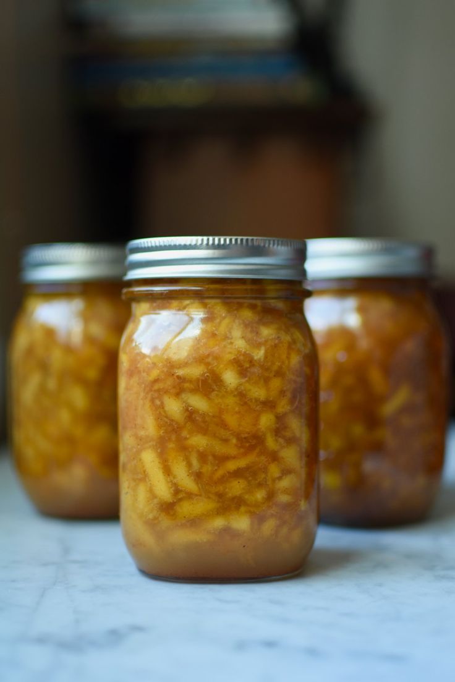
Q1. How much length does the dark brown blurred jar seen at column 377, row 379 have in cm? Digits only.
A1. 12.7

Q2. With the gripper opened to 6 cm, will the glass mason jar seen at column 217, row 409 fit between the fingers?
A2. No

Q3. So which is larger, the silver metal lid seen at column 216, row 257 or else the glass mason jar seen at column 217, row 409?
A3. glass mason jar

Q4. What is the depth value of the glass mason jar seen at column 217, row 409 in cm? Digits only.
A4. 48.4

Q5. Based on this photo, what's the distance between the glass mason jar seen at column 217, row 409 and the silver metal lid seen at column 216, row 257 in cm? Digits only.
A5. 5.8

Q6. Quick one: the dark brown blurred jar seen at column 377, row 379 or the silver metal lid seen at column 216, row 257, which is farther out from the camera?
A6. dark brown blurred jar

